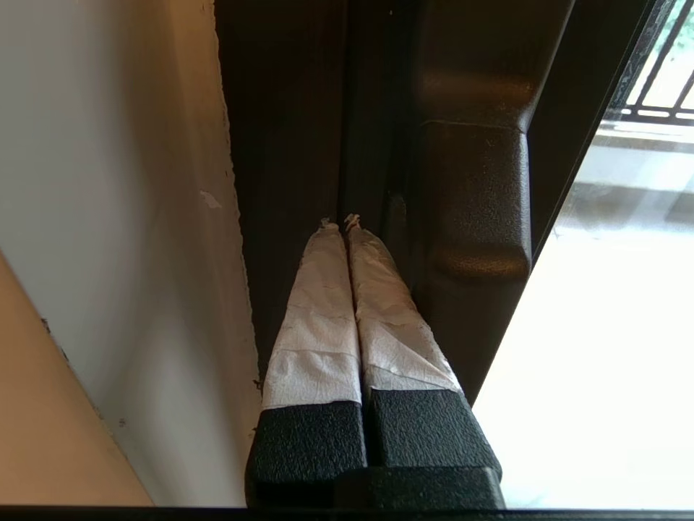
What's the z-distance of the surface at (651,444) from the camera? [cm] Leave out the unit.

122.6

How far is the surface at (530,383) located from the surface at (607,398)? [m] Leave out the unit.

0.197

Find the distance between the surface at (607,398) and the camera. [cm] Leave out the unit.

131.3

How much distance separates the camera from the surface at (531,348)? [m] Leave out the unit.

1.408

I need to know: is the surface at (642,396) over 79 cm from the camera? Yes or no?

Yes

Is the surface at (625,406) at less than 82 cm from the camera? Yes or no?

No

